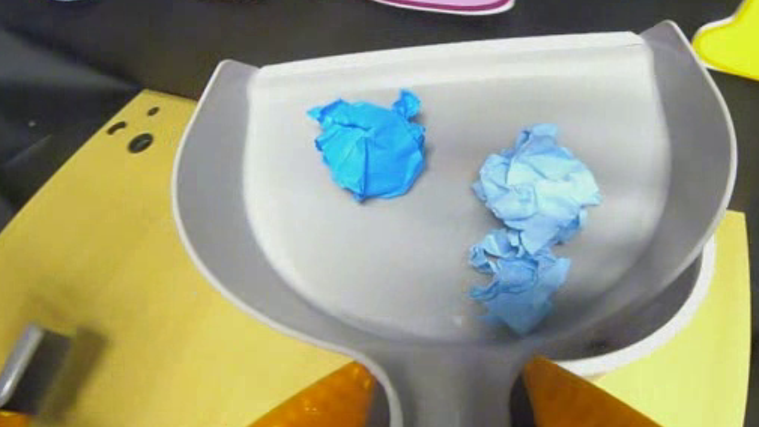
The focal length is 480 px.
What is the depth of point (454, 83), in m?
0.20
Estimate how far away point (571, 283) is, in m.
0.15
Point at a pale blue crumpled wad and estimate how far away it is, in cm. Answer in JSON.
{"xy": [531, 218], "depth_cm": 16.4}
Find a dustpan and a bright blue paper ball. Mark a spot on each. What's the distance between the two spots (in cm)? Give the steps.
Dustpan: at (453, 196), depth: about 17.6 cm
Bright blue paper ball: at (370, 146), depth: about 18.3 cm
Difference in the image plane: about 3.8 cm
Depth difference = 18.3 - 17.6 = 0.7 cm
Straight-line distance = sqrt(difference in the image plane^2 + depth difference^2) = sqrt(3.8^2 + 0.7^2) = 3.9 cm
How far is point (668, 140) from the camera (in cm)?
16.9
